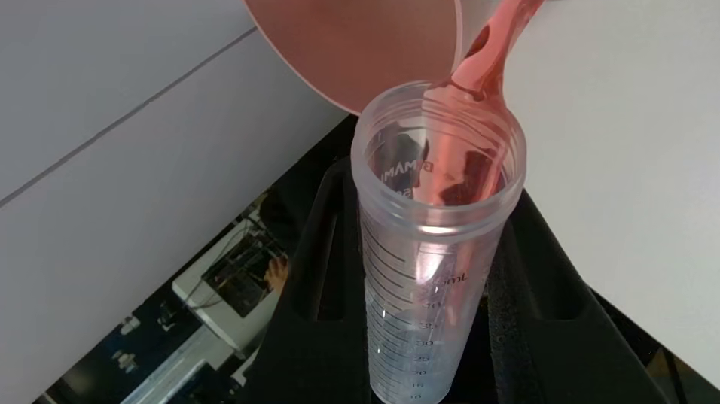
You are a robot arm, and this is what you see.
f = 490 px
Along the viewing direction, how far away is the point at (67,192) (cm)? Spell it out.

Thirty-nine centimetres.

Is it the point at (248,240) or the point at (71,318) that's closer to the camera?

The point at (71,318).

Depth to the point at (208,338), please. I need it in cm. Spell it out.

Two hundred thirty-two centimetres.

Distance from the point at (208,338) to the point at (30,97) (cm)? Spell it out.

Two hundred twenty centimetres.

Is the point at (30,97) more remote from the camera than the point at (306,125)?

No.

